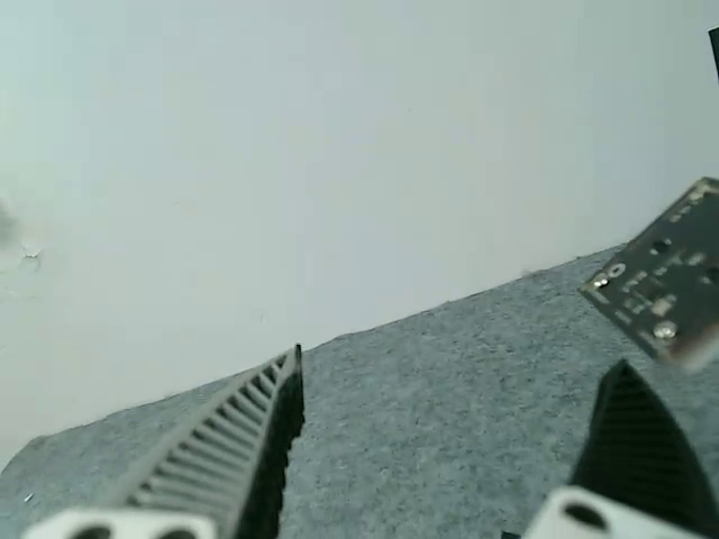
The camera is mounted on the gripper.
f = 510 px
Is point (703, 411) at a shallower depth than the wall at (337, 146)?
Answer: Yes.
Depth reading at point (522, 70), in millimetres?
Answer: 407 mm.
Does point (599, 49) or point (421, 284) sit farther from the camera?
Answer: Point (421, 284).
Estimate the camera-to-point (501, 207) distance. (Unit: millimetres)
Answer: 446 mm.
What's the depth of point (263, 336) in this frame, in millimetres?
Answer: 497 mm.
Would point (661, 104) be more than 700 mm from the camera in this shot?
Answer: No.
